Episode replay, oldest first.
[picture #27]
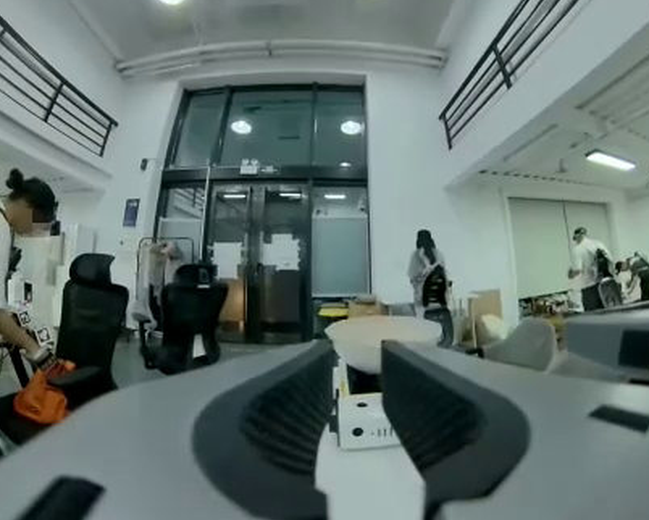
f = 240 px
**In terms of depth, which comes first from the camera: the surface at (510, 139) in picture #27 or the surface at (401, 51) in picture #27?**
The surface at (510, 139) in picture #27.

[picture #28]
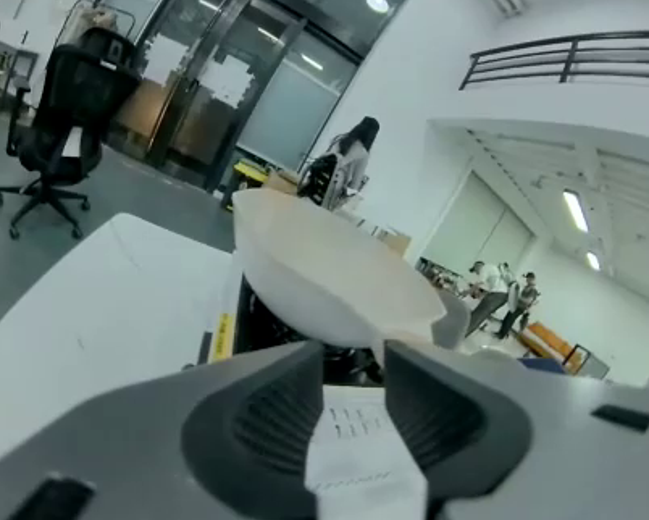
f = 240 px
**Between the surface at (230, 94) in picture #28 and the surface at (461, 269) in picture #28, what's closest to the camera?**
The surface at (230, 94) in picture #28.

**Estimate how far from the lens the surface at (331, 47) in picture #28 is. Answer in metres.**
2.32 m.

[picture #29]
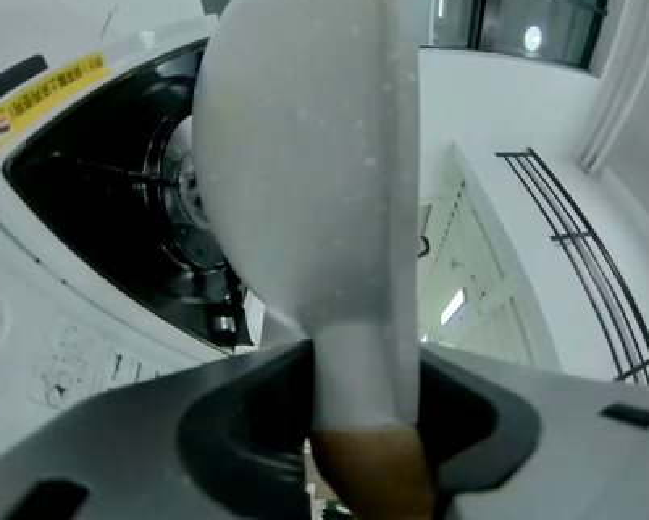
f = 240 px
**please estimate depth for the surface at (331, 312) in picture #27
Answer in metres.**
3.17 m.

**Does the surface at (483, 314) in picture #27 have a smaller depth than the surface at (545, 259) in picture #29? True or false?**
False.

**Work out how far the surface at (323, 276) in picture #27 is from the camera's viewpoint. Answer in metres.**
3.54 m.

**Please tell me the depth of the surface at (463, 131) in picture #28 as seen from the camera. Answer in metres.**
2.86 m.

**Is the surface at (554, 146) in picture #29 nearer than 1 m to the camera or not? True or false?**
False.

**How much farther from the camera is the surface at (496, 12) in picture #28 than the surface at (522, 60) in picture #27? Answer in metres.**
0.55 m.

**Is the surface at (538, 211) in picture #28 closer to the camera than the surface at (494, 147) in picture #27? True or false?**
False.

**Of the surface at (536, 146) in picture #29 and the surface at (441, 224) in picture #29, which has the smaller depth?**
The surface at (536, 146) in picture #29.

